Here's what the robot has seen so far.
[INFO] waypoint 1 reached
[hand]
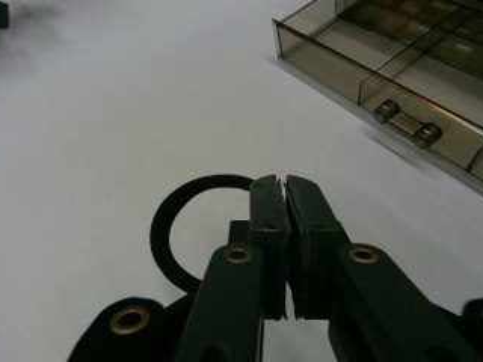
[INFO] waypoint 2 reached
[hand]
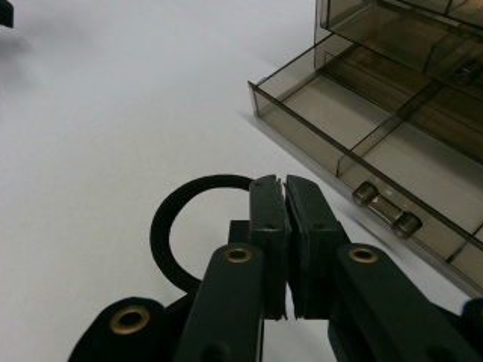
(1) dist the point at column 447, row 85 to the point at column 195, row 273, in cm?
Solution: About 16.9 cm
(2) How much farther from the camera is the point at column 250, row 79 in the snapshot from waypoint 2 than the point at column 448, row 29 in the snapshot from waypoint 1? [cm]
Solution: 6.9 cm
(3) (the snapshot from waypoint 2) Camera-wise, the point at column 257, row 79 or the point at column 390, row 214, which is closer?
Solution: The point at column 390, row 214
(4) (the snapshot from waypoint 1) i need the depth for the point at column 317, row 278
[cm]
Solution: About 7.6 cm
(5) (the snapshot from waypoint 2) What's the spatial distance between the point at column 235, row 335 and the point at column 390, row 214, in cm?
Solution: About 13.3 cm
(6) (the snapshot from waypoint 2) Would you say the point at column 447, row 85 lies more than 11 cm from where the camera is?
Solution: Yes
